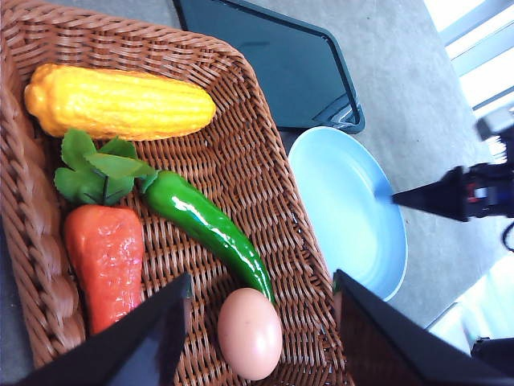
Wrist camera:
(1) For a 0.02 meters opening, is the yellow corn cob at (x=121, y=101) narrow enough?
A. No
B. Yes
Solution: A
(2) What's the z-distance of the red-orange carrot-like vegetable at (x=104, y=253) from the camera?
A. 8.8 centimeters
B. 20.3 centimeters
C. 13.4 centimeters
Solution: B
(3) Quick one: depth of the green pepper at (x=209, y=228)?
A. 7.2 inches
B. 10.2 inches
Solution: B
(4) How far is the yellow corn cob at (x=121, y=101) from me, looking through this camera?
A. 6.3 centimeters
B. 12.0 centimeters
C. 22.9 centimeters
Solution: C
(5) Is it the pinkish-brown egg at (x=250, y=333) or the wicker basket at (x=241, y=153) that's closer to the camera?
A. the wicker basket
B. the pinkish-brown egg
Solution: B
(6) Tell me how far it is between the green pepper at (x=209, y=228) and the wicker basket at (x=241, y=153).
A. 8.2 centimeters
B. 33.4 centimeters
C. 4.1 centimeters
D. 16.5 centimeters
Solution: A
